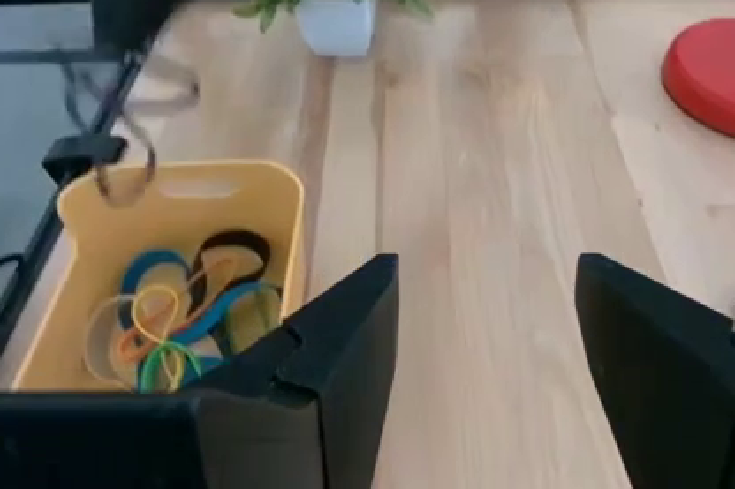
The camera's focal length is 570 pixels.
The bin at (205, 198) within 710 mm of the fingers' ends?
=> yes
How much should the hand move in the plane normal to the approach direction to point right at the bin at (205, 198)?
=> left by 150 mm, down by 80 mm
